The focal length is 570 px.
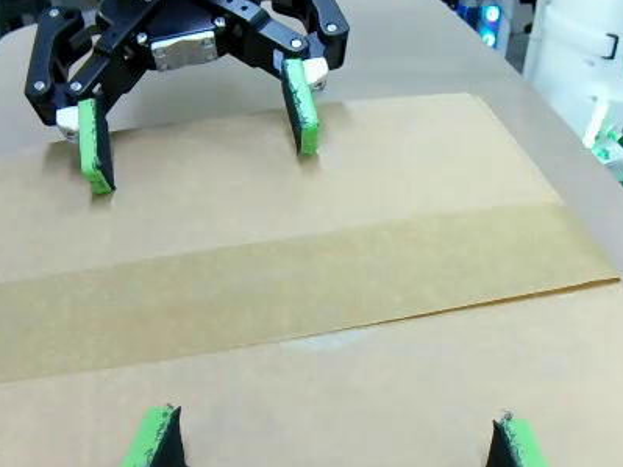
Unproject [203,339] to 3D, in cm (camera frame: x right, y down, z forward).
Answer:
(-3.4, 3.4, 17.7)

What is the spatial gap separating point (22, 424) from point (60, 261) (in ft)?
0.237

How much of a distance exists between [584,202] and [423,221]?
248 mm

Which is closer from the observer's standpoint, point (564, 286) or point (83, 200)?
point (564, 286)

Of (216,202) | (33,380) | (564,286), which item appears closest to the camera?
(33,380)

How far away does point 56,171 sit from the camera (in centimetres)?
25.1

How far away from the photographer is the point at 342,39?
252 mm

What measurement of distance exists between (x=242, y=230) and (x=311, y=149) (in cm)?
5.4

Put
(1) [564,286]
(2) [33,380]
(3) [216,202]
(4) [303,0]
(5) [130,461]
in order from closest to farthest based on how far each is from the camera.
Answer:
1. (5) [130,461]
2. (2) [33,380]
3. (1) [564,286]
4. (3) [216,202]
5. (4) [303,0]

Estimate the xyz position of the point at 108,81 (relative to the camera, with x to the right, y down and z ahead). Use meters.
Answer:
(-0.092, -0.071, 0.243)

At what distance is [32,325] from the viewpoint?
181mm

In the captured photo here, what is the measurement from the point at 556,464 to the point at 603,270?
0.086 metres

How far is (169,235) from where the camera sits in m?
0.215

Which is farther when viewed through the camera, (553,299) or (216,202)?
(216,202)

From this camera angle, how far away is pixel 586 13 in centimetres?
55.7

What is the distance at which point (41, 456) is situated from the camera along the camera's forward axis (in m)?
0.144

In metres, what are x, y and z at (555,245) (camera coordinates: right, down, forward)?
(0.093, 0.003, 0.204)

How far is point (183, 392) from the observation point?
0.529 ft

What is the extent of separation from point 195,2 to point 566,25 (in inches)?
19.25

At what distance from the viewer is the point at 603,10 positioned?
1.796 ft

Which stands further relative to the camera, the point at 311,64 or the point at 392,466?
the point at 311,64

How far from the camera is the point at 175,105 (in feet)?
1.635

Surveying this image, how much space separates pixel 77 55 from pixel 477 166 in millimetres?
196
